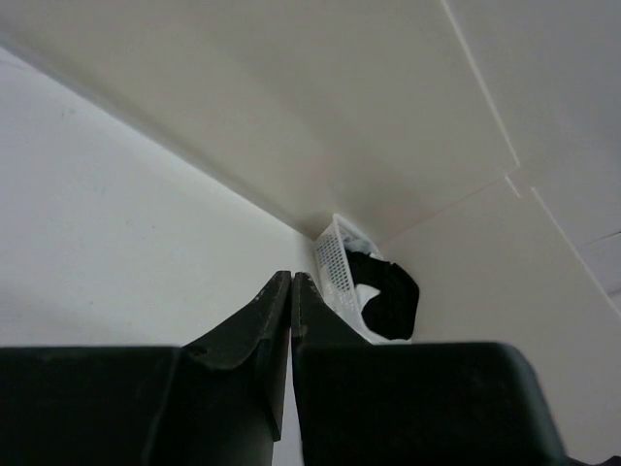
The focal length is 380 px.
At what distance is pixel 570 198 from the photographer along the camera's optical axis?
1057mm

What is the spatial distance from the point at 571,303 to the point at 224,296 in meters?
0.715

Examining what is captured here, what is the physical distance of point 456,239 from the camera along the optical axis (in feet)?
3.315

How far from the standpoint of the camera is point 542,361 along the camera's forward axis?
2.566 ft

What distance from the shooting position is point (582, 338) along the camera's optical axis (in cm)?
75.4

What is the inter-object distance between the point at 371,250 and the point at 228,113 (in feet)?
1.946

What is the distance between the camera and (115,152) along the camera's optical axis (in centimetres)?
62.6

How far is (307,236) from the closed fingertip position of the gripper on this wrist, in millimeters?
889

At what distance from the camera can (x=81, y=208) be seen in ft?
1.722

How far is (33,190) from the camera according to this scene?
1.577ft

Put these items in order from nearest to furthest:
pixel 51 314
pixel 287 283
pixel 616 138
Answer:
1. pixel 287 283
2. pixel 51 314
3. pixel 616 138

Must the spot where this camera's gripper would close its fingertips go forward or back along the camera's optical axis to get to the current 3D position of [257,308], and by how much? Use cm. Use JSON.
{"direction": "back", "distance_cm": 4.6}

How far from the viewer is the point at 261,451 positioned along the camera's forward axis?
0.077m

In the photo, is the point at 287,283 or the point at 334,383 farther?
the point at 287,283

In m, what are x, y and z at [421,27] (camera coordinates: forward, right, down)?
(0.648, 0.205, -0.365)

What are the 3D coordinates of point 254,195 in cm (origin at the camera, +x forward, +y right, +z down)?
(91.4, -11.7, -10.3)

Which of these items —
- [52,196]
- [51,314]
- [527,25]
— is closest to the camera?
[51,314]

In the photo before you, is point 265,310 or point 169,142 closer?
point 265,310

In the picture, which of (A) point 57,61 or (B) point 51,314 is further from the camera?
(A) point 57,61

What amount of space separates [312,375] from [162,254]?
2.002 feet

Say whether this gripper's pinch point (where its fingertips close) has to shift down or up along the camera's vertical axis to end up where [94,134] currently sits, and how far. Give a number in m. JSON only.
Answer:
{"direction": "up", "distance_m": 0.185}

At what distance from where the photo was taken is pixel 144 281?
1.801 feet

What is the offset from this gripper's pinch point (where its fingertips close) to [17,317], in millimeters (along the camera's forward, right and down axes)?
(251, -300, 68)

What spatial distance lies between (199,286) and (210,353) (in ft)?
1.915

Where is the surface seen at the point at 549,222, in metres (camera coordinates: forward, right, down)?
(0.872, 0.574, -0.037)

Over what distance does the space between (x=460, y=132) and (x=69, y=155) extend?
76.4 cm

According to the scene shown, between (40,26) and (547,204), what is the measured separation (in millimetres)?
1227
